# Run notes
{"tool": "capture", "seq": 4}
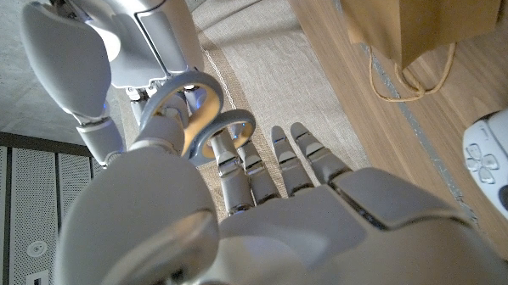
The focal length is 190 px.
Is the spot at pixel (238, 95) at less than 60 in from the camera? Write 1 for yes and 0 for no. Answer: 1
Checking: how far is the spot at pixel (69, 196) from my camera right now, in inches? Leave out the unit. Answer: 43.0
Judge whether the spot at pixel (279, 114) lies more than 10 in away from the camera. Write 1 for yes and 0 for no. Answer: 1
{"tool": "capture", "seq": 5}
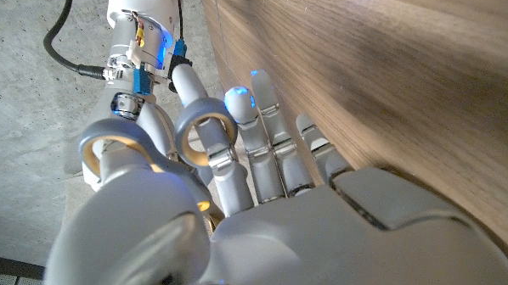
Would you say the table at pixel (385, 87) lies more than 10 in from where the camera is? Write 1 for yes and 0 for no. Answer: 0
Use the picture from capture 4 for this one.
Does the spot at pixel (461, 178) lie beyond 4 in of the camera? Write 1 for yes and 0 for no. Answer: 1
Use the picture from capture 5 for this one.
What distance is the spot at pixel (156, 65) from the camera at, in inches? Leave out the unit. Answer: 9.1
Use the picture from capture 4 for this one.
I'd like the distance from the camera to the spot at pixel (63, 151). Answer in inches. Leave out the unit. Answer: 45.6
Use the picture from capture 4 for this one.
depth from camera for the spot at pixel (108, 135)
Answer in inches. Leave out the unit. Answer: 5.4
